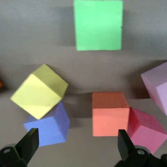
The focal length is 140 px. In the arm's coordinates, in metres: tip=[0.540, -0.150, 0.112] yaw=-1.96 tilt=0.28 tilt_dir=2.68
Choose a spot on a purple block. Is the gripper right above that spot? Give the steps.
Purple block: at (47, 127)
Spot straight below the gripper: (82, 94)
Offset right in the picture ≈ -0.061 m
Offset up in the picture ≈ -0.037 m
Picture right, in the arm's axes = (cos(yaw), sin(yaw)) = (cos(-1.96), sin(-1.96)) = (-0.379, -0.925)
Picture up, in the arm's axes = (-sin(yaw), cos(yaw)) = (0.925, -0.379)
Move = offset right × picture right + offset up × picture up = -0.061 × (-0.379, -0.925) + (-0.037) × (0.925, -0.379) = (-0.011, 0.070) m
New position = tip + move = (0.540, -0.150) + (-0.011, 0.070) = (0.529, -0.080) m
Distance to move = √((-0.011)² + 0.070²) = 0.071 m
Lined up (within 0.02 m)? 0.071 ≥ 0.02, so no
